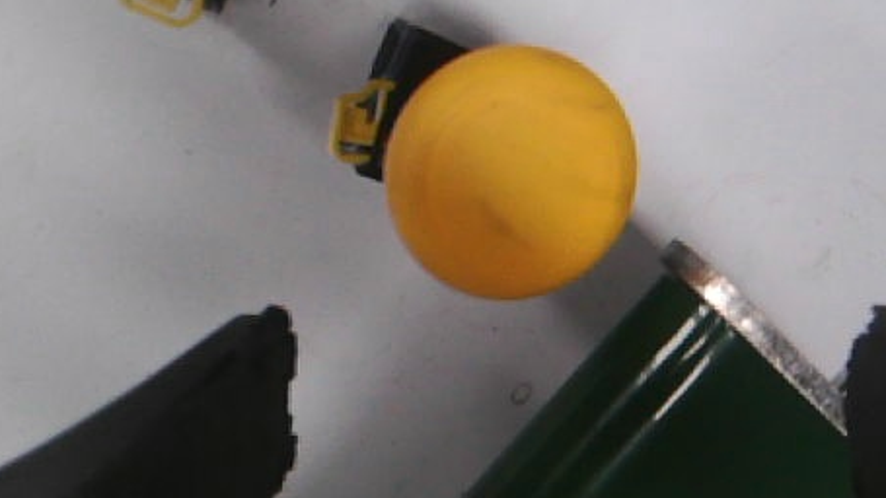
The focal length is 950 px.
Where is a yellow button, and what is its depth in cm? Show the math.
Position in the image: (511, 168)
Edges: (511, 45), (511, 298)
Size in pixels = 298 − 45 = 253 px
Physical size ≈ 3.8 cm
Depth = focal length × physical size / size in pixels = 950 × 3.8 / 253 = 14.3 cm
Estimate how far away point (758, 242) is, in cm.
24.3
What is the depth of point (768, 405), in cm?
16.6
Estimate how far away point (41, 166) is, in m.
0.190
